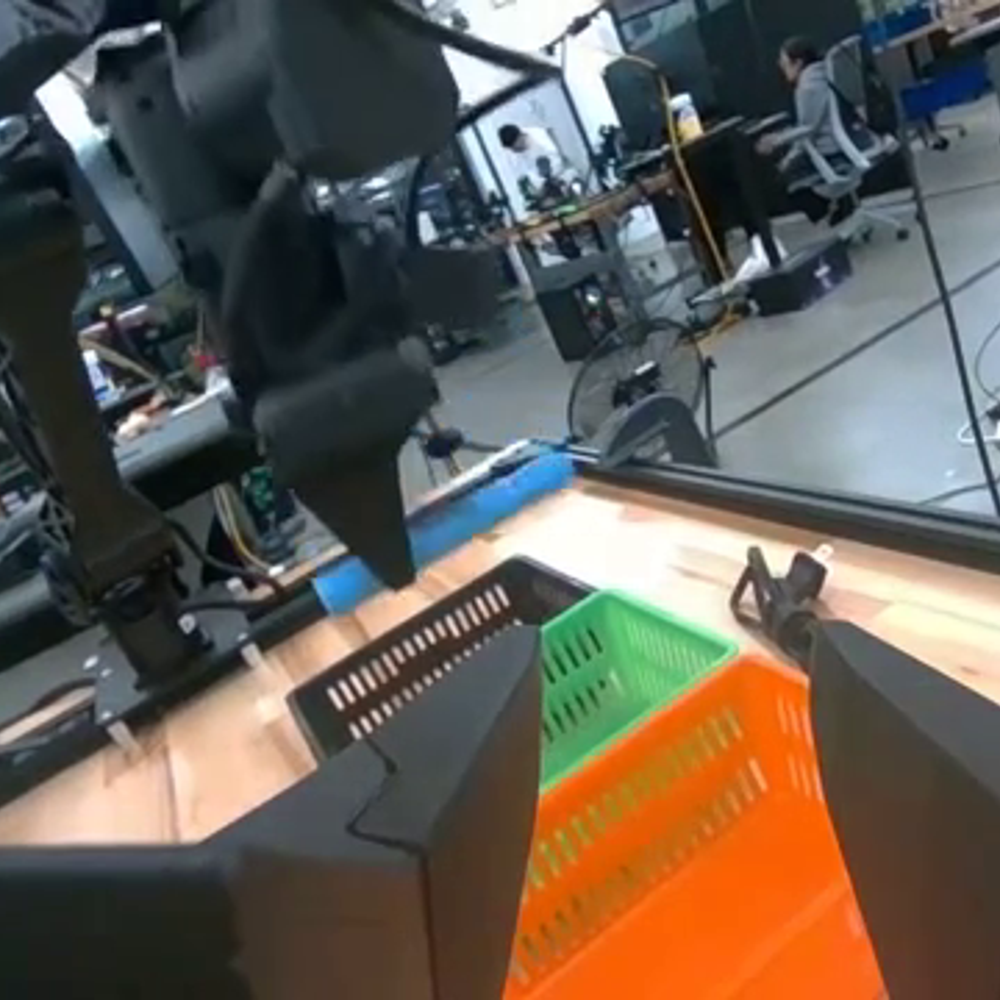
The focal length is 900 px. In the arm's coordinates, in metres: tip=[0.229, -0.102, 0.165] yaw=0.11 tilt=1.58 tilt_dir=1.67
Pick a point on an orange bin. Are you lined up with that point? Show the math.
Orange bin: at (690, 904)
Where the gripper would land if it went straight down: below the image
Offset right in the image ≈ -0.048 m
Offset up in the image ≈ 0.152 m
Image right, in the arm's axes = (cos(yaw), sin(yaw)) = (cos(0.11), sin(0.11)) = (0.994, 0.110)
Image up, in the arm's axes = (-sin(yaw), cos(yaw)) = (-0.110, 0.994)
Move = offset right · image right + offset up · image up = -0.048 · (0.994, 0.110) + 0.152 · (-0.110, 0.994) = (-0.064, 0.146) m
Goal = tip + move = (0.229, -0.102) + (-0.064, 0.146) = (0.165, 0.044) m
Distance to move = √((-0.064)² + 0.146²) = 0.159 m
Lined up (within 0.02 m)? 0.159 ≥ 0.02, so no
